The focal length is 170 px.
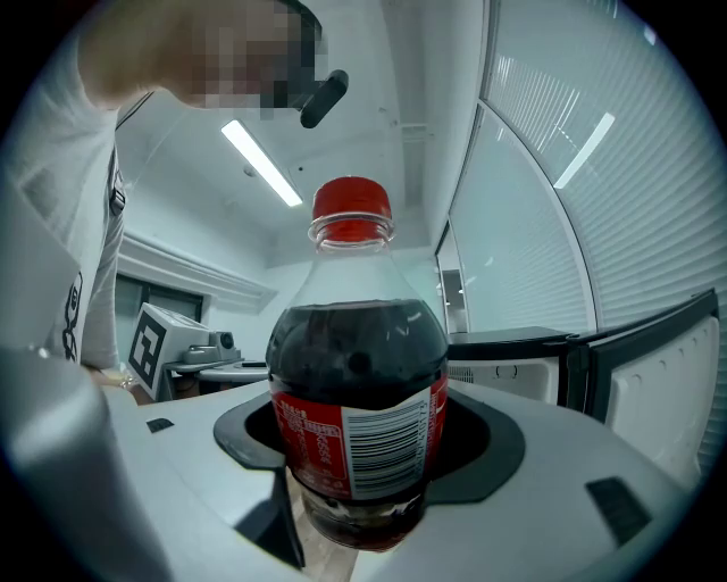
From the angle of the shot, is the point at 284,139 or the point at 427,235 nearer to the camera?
the point at 284,139

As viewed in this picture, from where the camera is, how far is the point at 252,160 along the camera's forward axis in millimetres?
1134

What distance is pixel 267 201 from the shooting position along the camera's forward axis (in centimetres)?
223.7

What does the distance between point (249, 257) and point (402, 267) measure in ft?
8.18

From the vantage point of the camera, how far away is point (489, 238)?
855mm

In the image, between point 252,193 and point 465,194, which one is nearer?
point 465,194

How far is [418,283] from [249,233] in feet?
9.33

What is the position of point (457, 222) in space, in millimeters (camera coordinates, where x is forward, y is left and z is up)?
(1314, -797, 588)

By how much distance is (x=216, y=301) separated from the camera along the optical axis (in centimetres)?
200.7

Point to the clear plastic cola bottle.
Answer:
(358, 422)

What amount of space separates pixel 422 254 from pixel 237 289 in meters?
2.84

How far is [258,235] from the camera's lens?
8.962 feet

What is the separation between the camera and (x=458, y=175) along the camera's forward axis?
40.62 inches

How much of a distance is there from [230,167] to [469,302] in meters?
3.03

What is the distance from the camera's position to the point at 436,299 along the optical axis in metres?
2.17

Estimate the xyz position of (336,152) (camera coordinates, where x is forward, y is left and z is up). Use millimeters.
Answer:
(1674, 322, 1605)

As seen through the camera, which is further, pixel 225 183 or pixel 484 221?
pixel 225 183

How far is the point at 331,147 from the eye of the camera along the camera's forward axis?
62.77 inches
